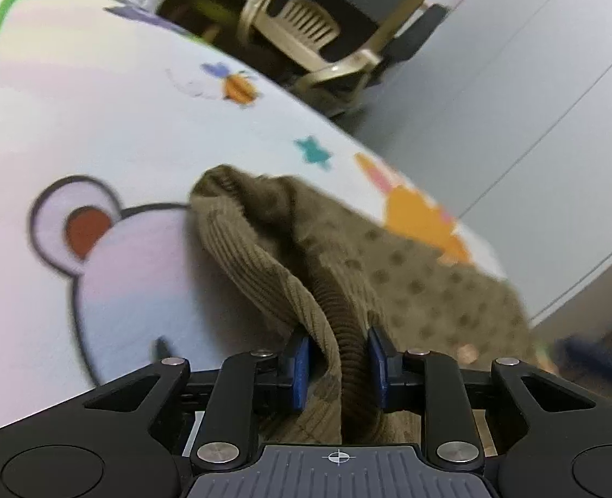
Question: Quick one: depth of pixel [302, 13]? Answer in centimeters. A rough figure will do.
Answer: 110 cm

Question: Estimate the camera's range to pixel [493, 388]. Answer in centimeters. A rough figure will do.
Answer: 9 cm

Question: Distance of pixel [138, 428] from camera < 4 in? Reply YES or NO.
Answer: YES

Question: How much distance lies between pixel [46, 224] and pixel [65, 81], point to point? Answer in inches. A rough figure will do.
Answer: 5 in

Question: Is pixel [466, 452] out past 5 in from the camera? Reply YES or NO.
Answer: NO

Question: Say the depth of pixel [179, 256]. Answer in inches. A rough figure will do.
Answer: 9 in

